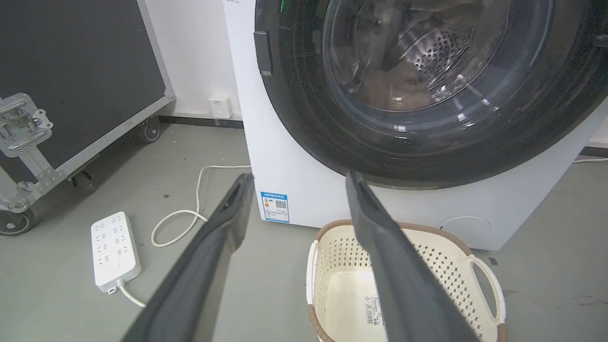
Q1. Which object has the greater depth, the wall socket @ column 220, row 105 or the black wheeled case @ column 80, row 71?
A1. It would be the wall socket.

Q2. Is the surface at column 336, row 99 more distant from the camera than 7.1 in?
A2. yes

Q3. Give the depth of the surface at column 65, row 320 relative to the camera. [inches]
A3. The camera is 19 in from the surface at column 65, row 320.

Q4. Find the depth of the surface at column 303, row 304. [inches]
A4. Close to 20 in.

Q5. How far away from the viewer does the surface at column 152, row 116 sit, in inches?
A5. Roughly 41 in.

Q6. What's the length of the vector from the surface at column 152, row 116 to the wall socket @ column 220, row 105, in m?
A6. Close to 0.31 m.

